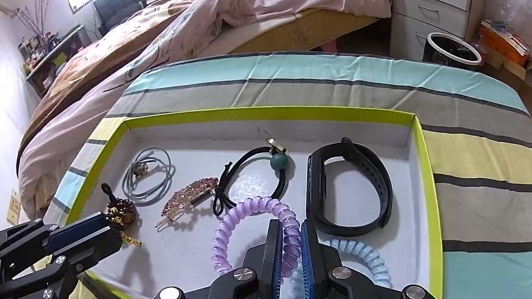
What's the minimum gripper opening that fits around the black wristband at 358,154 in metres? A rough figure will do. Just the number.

0.05

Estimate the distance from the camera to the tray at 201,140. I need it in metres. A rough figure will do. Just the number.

0.20

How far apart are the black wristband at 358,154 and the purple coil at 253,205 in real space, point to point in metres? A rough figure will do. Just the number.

0.08

